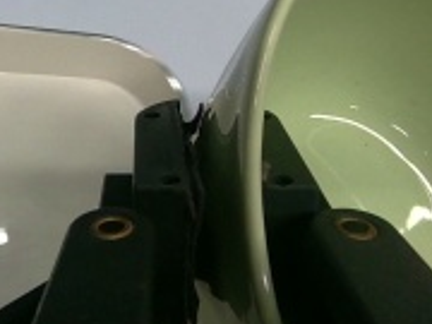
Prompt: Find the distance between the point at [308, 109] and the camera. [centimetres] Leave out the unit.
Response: 17.3

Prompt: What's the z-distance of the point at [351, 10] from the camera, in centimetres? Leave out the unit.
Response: 15.1

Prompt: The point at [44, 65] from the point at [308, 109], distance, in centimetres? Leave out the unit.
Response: 10.0

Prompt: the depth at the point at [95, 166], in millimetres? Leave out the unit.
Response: 187

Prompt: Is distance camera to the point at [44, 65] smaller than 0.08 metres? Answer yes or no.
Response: no

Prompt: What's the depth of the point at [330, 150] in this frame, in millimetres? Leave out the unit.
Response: 177

